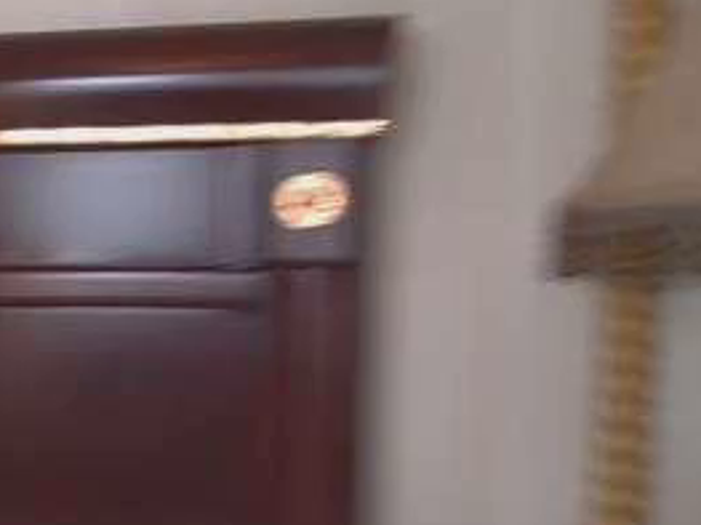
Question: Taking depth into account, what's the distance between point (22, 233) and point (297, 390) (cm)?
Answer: about 31.4 centimetres

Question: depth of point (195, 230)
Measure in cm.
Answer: about 99.9 centimetres

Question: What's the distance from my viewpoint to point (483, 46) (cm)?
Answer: about 111.3 centimetres

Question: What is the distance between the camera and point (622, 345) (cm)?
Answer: about 106.1 centimetres

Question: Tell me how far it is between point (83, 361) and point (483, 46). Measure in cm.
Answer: about 51.4 centimetres

